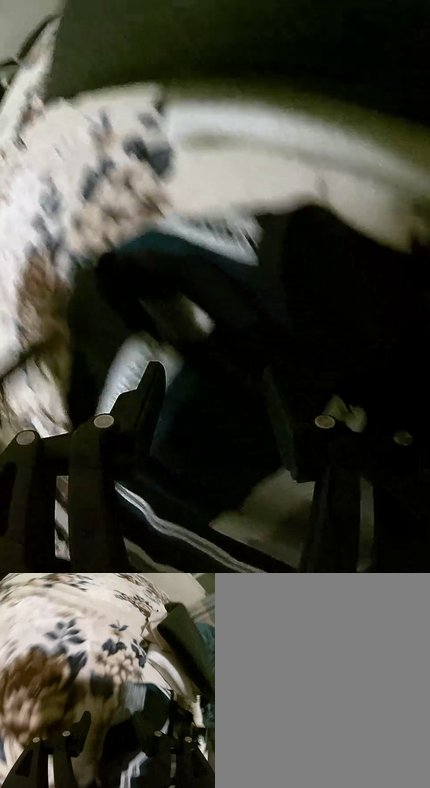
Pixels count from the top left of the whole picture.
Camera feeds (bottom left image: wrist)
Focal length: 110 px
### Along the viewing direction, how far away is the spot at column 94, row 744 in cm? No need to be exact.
14

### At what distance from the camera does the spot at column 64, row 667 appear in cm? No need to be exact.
15

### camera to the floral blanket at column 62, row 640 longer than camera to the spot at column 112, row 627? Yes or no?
No

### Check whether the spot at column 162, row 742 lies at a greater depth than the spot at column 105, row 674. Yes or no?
No

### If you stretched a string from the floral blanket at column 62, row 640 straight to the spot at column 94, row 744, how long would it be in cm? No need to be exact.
17

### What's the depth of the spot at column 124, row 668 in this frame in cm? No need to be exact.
20

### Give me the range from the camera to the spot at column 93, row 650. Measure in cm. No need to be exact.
18

